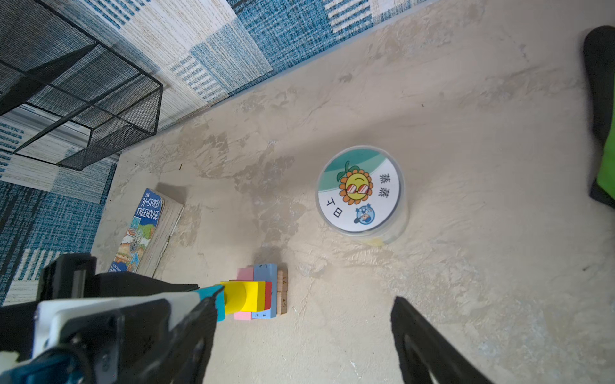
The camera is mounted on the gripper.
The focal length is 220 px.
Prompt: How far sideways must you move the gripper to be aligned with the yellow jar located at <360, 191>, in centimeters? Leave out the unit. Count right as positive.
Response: 5.4

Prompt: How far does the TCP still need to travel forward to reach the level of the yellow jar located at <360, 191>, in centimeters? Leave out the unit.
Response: 11.3

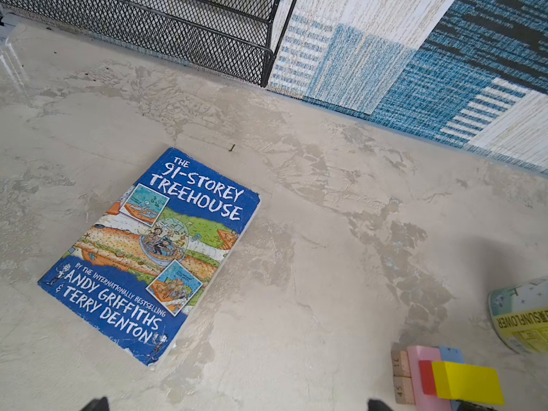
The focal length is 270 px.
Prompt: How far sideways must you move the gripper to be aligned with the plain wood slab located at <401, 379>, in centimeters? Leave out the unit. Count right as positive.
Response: 17.8

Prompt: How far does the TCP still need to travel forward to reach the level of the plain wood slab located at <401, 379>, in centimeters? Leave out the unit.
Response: 13.1

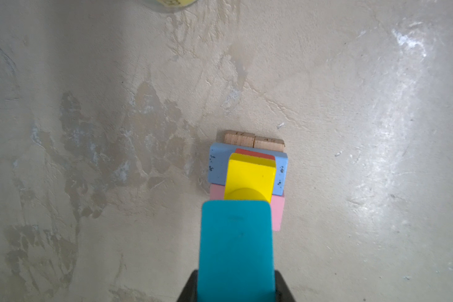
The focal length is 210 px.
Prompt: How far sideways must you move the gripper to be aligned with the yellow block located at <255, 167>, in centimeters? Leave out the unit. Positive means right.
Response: 1.3

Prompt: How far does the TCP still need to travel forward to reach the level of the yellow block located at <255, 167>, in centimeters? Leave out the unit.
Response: 4.8

